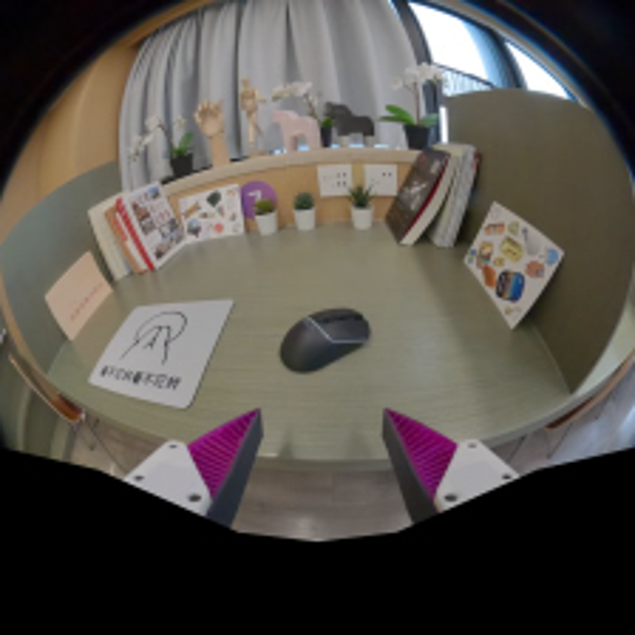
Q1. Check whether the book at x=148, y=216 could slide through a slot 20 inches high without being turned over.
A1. Yes.

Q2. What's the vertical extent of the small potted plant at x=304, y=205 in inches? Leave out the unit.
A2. 3.1

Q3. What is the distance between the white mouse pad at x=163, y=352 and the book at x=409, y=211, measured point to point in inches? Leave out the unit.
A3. 19.5

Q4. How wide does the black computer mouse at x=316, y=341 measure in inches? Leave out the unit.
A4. 2.0

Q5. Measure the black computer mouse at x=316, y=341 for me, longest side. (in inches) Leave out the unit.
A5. 3.8

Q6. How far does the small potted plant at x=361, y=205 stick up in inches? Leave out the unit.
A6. 3.5

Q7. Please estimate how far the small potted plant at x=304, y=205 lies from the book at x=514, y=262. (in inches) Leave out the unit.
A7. 17.2

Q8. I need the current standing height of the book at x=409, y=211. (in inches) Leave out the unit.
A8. 6.9

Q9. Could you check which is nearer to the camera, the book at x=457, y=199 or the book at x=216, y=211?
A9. book at x=457, y=199

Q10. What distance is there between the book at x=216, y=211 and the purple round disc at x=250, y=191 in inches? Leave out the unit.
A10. 4.1

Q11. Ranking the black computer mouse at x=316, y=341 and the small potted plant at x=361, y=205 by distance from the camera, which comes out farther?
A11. small potted plant

